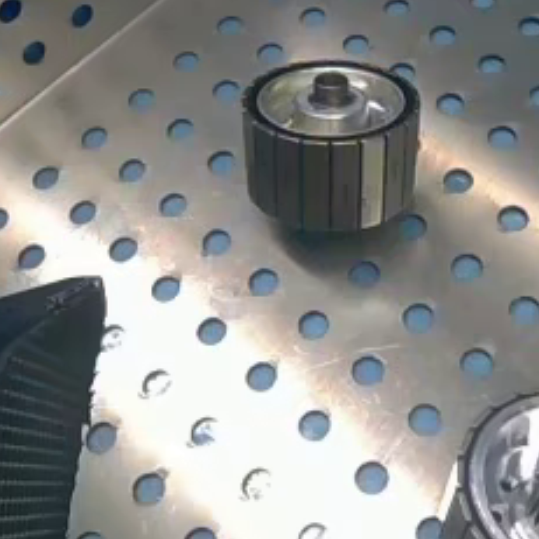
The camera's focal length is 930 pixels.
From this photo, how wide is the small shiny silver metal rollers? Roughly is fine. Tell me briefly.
To grasp the small shiny silver metal rollers, the gripper must open about 4 cm.

